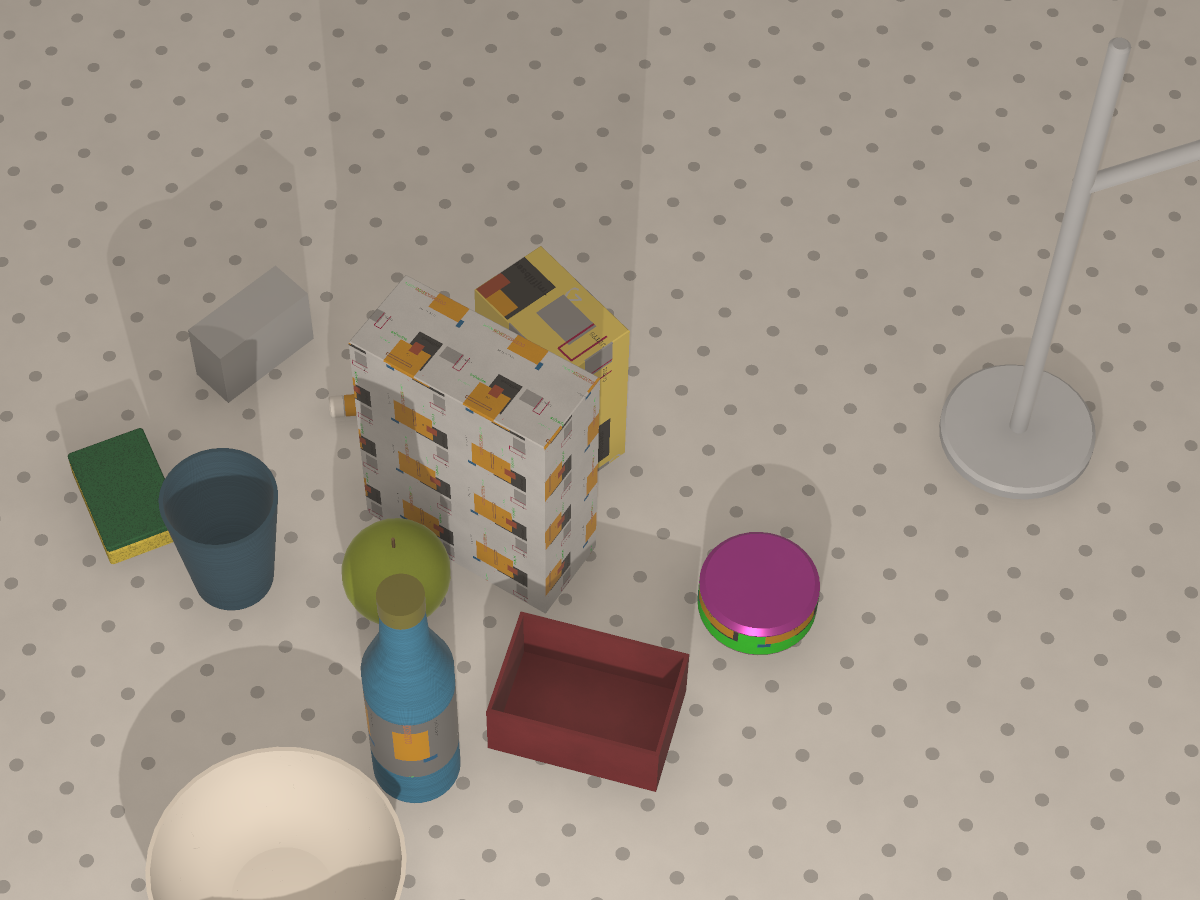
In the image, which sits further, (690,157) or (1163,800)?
(690,157)

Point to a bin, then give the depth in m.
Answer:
(587, 701), 1.831 m

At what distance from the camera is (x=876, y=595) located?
1.884 meters

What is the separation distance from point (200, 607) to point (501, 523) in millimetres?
234

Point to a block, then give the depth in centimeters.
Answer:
(251,333), 193.1 centimeters

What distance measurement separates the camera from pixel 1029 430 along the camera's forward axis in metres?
1.947

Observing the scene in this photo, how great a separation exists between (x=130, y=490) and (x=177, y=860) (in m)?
0.294

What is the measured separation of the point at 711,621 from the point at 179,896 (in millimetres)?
410

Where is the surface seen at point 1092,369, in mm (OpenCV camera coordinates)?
(372, -61, 1994)

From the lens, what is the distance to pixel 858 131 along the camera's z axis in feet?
6.950

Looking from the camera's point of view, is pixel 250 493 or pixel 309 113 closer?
pixel 250 493

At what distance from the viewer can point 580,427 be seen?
1.736 metres

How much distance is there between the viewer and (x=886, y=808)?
179.3 centimetres

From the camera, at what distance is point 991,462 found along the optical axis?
193.1 cm

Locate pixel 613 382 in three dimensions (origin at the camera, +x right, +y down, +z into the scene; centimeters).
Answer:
(0.9, -4.7, 185.5)

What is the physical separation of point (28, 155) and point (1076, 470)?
855 millimetres

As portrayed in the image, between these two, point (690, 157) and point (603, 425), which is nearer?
point (603, 425)

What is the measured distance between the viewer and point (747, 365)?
1992 mm

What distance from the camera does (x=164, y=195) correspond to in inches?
81.60
